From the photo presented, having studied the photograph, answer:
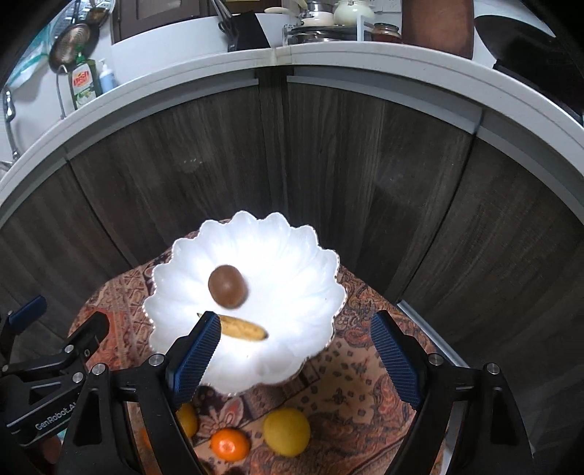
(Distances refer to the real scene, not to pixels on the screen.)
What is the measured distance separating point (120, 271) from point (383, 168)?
58.4 centimetres

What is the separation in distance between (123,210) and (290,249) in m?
0.347

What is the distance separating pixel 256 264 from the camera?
375mm

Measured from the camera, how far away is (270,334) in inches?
11.90

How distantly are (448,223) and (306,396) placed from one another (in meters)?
0.285

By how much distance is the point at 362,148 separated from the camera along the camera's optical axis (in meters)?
0.297

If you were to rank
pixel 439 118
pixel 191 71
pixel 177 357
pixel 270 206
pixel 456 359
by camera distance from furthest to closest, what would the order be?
pixel 270 206, pixel 456 359, pixel 191 71, pixel 439 118, pixel 177 357

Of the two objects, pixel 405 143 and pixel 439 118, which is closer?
pixel 439 118

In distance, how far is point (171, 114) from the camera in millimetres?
304

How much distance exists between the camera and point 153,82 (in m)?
0.231

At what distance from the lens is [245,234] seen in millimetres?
380

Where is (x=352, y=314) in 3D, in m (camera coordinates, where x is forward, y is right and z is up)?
(0.317, 0.084, -0.093)

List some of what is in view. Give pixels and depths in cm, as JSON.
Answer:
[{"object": "lemon", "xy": [287, 431], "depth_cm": 18.1}]

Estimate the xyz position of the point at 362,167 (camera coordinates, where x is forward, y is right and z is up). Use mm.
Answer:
(317, 103, 128)

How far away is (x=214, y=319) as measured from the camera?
99 millimetres

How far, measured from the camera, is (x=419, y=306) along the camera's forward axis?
345mm

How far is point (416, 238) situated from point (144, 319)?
456mm

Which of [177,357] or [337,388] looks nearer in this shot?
[177,357]
